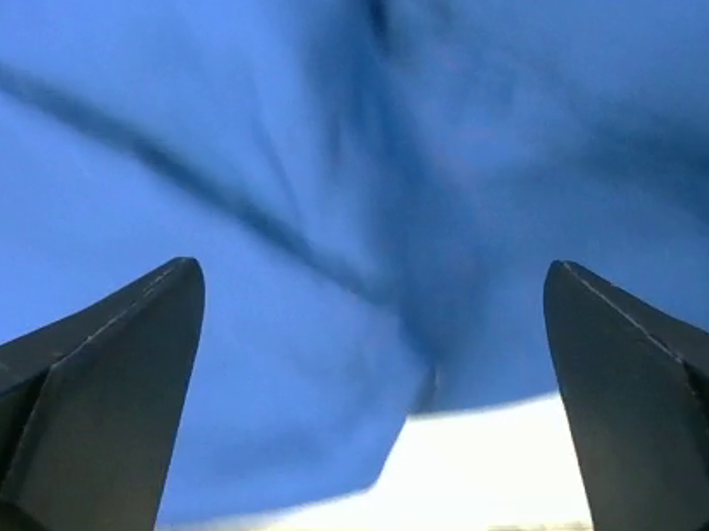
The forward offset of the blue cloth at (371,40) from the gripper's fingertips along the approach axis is 124mm.
